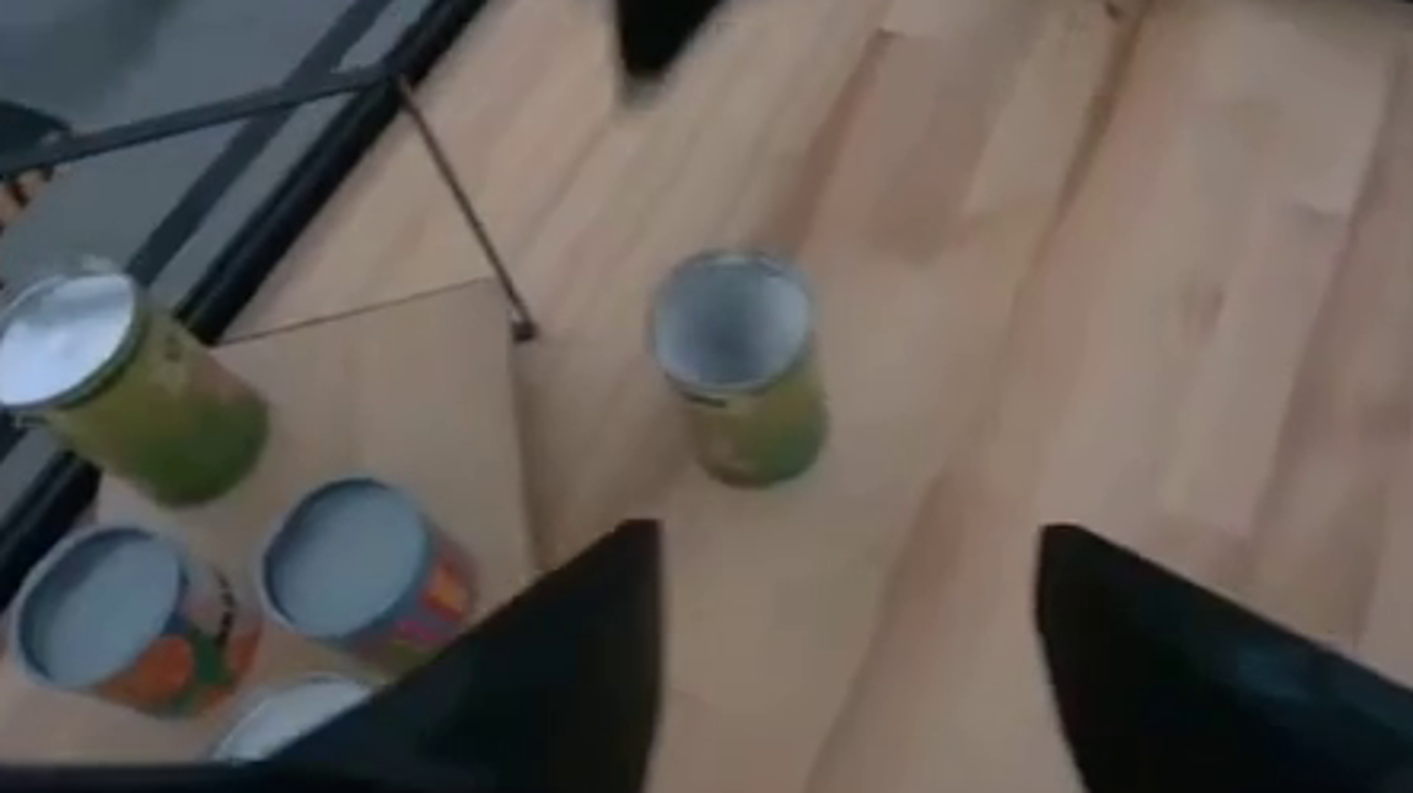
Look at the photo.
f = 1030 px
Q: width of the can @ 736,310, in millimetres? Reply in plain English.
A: From the image, the width of the can @ 736,310 is estimated at 59 millimetres.
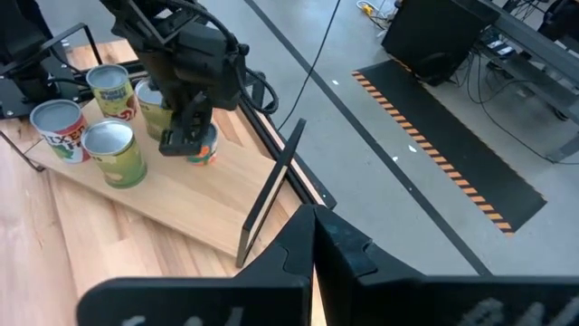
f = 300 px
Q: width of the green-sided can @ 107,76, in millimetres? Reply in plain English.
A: From the image, the width of the green-sided can @ 107,76 is estimated at 64 millimetres.
